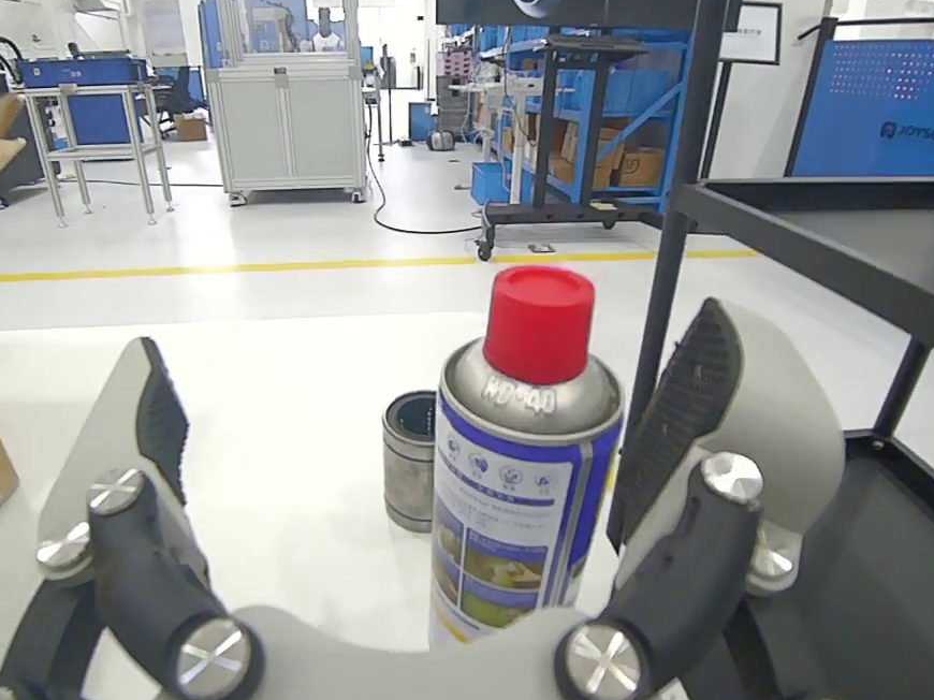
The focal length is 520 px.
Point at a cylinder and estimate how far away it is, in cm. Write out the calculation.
Position in the image: (409, 464)
Edges: (409, 392), (409, 529)
Apparent size = 529 - 392 = 137 px
Real size ≈ 8.1 cm
Distance = focal length · real size / apparent size = 520 · 8.1 / 137 = 30.7 cm
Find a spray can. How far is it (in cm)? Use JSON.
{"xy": [527, 464], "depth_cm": 15.8}
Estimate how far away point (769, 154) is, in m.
3.148
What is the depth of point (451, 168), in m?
4.261
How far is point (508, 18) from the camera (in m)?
2.620
